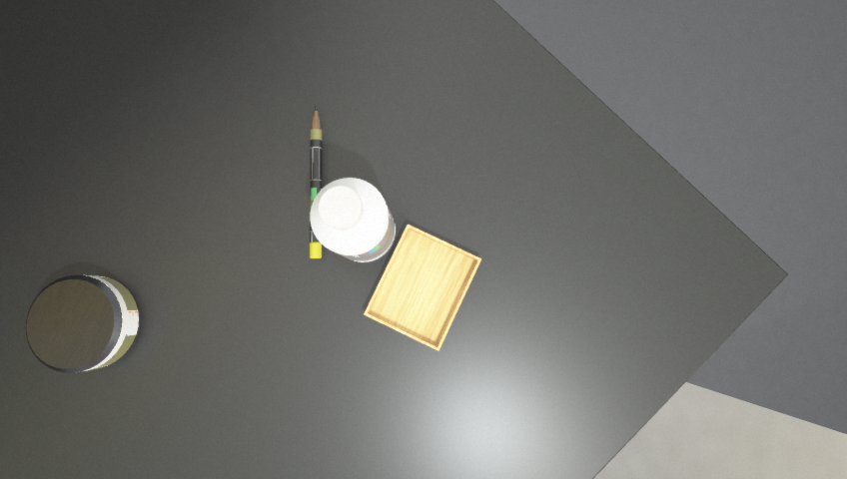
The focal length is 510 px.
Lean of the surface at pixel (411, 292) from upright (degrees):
90 deg
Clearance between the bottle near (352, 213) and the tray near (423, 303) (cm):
0.6 cm
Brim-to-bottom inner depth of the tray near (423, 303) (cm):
1.3 cm
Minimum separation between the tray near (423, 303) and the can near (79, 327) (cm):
21.0 cm
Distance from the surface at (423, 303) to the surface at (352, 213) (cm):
14.4 cm
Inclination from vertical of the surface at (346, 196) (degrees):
90 deg
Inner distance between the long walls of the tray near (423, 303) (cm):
7.0 cm
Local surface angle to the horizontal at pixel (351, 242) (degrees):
55 deg
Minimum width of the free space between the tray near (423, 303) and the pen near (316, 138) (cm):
6.0 cm
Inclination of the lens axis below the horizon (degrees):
83 deg
